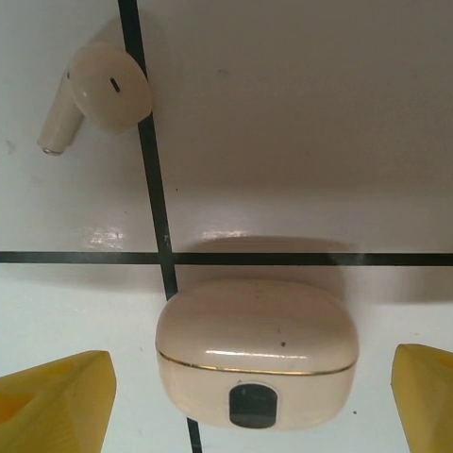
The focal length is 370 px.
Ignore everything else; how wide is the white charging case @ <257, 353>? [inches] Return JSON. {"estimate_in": 2.0}
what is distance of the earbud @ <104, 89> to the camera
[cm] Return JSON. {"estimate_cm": 7.4}
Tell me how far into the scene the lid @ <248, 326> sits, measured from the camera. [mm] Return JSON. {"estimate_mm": 90}
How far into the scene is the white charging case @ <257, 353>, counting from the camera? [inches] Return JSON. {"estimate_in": 3.5}
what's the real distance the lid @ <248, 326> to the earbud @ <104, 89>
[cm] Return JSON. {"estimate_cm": 6.1}
